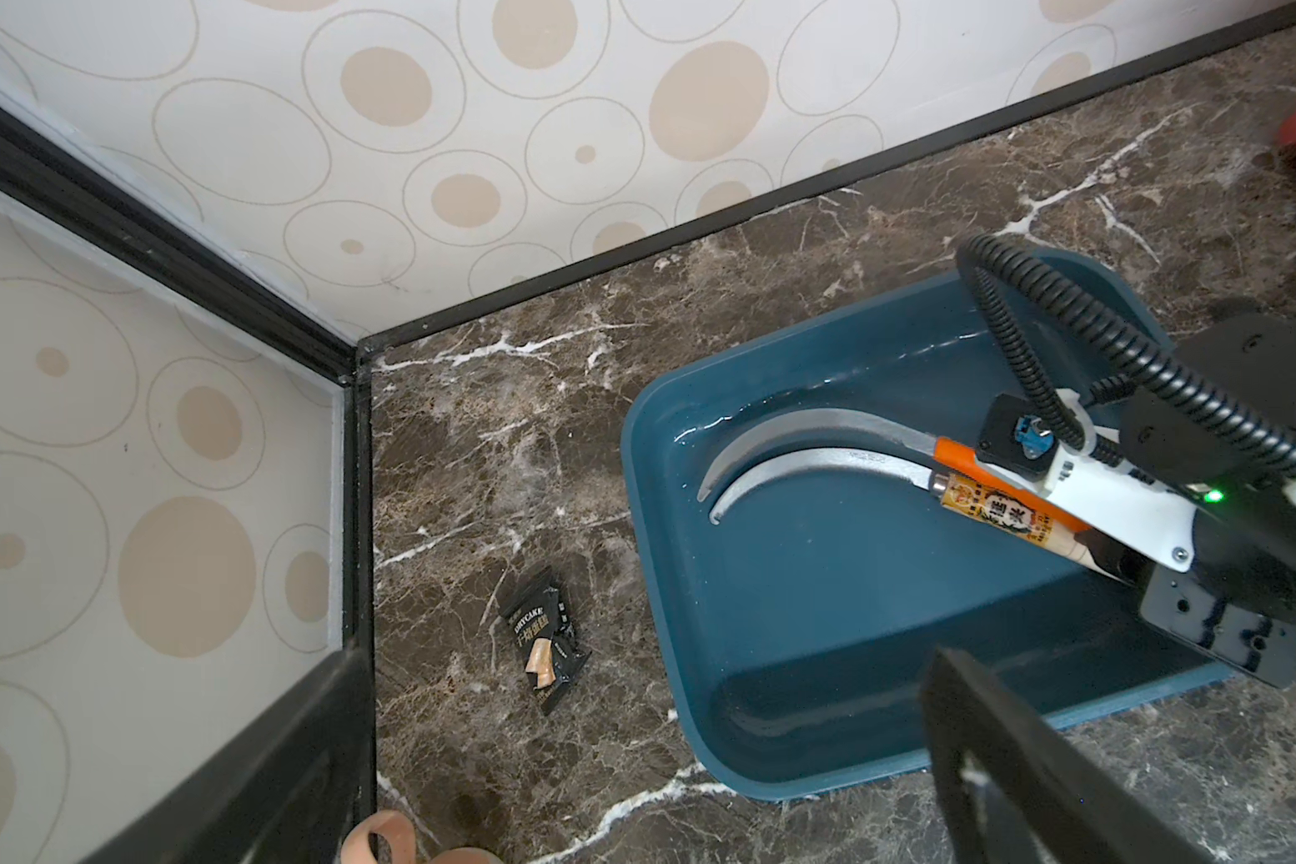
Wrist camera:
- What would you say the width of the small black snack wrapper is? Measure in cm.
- 4.3 cm.
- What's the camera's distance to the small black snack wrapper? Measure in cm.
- 41.1 cm.
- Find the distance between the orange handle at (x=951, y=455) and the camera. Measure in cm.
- 37.1 cm.
